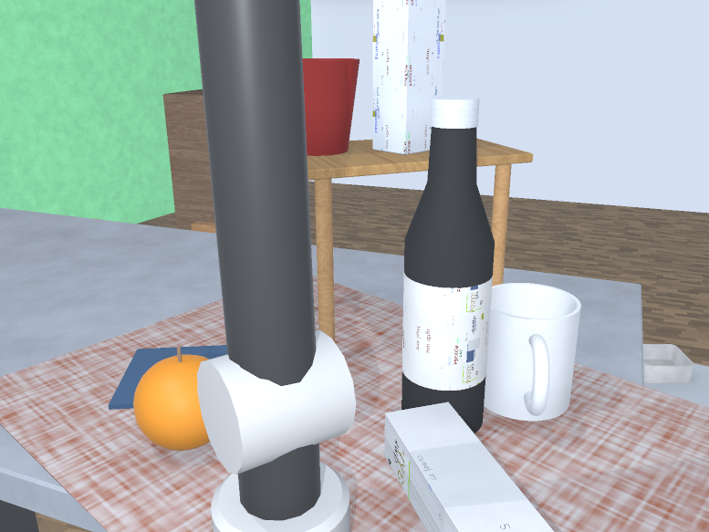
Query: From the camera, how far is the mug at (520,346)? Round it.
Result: 0.46 meters
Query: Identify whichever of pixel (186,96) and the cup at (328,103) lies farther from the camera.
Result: pixel (186,96)
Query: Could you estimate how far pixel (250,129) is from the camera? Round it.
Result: 0.27 meters
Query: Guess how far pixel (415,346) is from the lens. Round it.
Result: 0.44 meters
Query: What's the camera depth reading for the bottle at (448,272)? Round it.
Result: 0.41 meters
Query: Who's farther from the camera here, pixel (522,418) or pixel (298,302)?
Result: pixel (522,418)
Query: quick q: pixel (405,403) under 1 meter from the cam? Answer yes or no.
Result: yes
